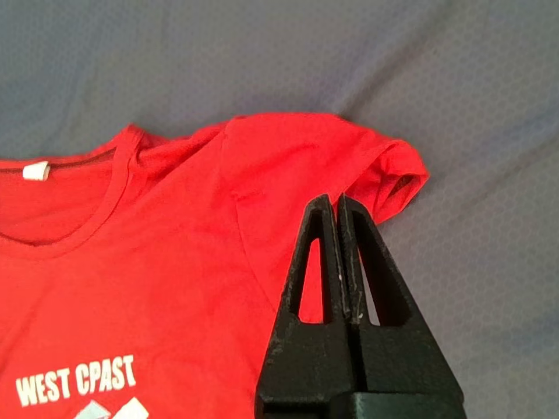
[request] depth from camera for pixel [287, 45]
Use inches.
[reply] 12.2
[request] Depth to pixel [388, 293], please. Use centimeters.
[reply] 9.3
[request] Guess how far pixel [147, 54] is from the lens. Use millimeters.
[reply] 351
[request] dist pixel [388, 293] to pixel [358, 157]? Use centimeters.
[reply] 20.3
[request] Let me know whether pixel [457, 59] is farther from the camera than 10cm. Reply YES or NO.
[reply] YES
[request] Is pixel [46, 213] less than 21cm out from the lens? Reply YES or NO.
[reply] NO
